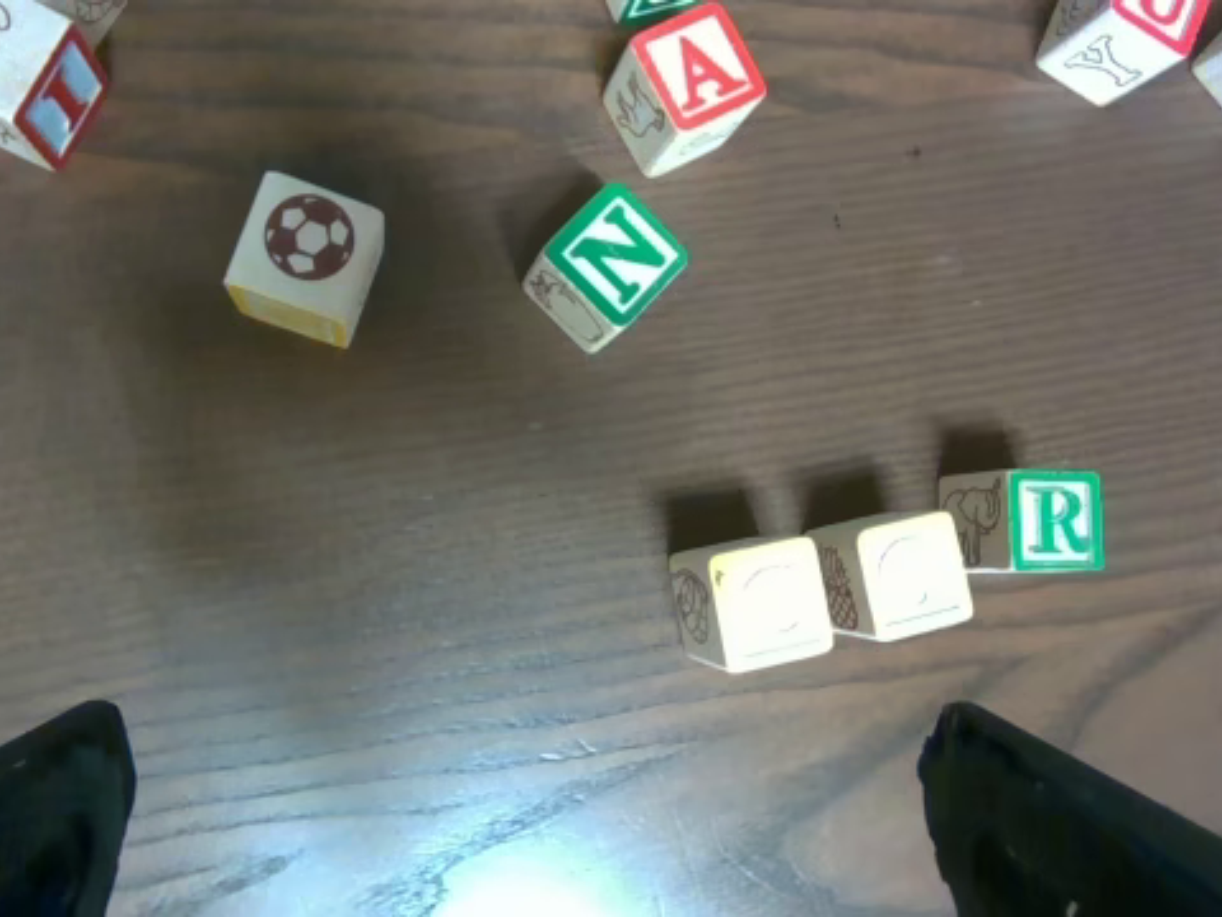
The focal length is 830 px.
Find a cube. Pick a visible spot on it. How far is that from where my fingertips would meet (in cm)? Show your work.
Where the fingertips would meet: at (512, 752), depth ≈ 9.5 cm
Cube: at (686, 87), depth ≈ 21.9 cm
Ahead = object depth - fingertip depth = 21.9 - 9.5 = 12.4 cm
Right of the fingertips ≈ 4.5 cm
Down from the fingertips ≈ -13.2 cm
Distance = √(ahead² + right² + down²) = √(12.4² + 4.5² + (-13.2)²) = 18.7 cm
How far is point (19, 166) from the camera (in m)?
0.217
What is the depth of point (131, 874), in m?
0.205
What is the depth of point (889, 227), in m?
0.260
